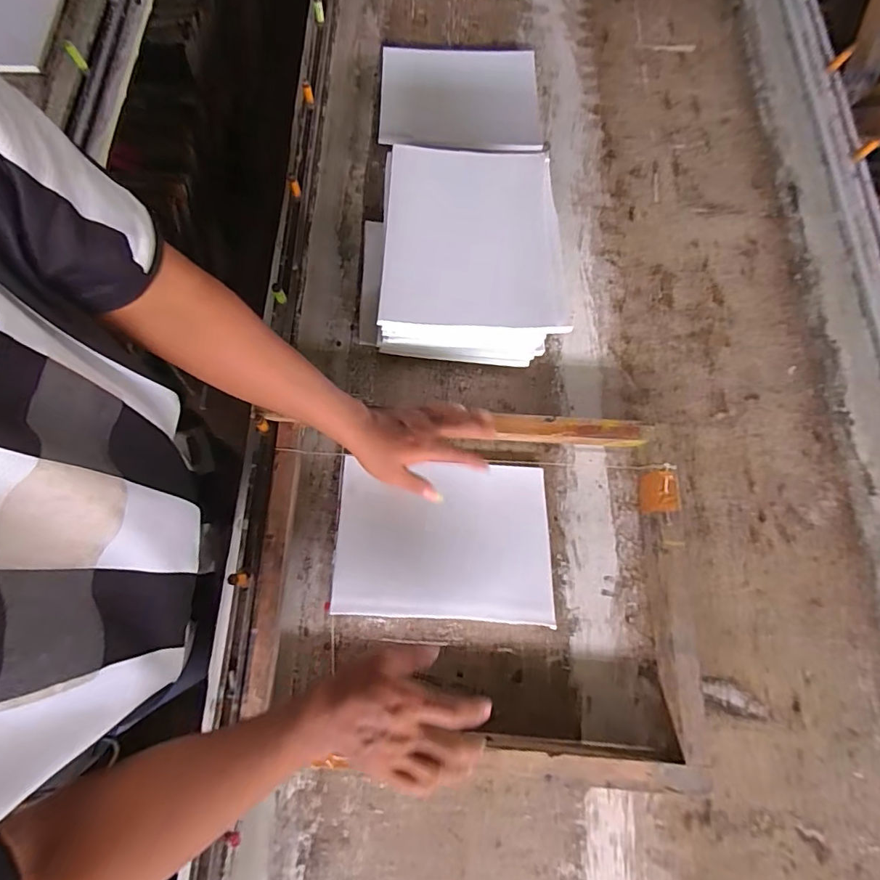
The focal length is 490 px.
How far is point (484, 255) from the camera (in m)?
0.623
